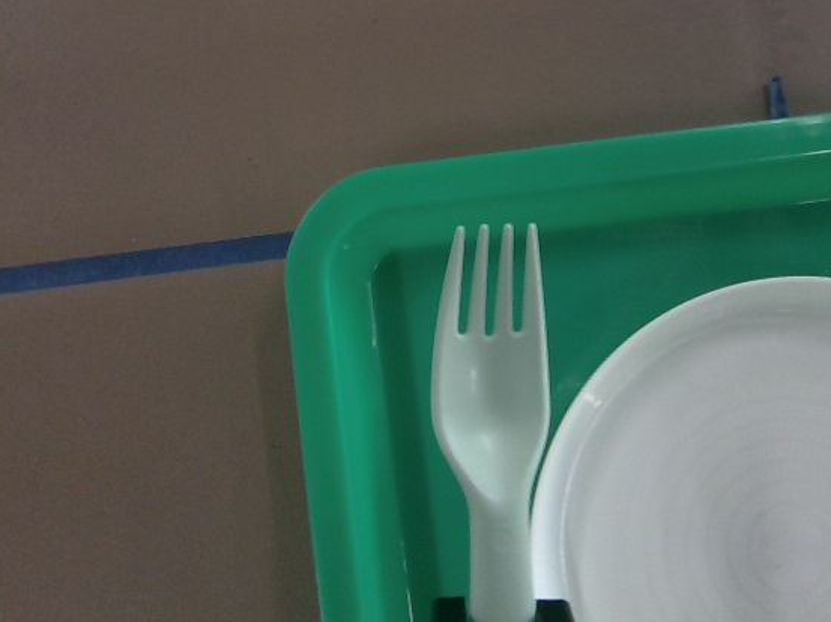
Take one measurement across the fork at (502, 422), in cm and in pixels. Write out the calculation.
Physical size ~ 2.6 cm
Edges: (433, 422), (549, 422)
Size in the image = 549 - 433 = 116 px
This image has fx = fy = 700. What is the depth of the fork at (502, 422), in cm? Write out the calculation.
Distance from the camera = focal length * physical size / size in the image = 700 * 2.6 / 116 = 15.7 cm
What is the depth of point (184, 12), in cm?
26.5
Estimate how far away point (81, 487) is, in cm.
25.1
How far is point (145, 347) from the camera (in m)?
0.255
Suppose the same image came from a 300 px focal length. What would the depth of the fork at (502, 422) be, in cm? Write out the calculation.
Distance from the camera = focal length * physical size / size in the image = 300 * 2.6 / 116 = 6.7 cm
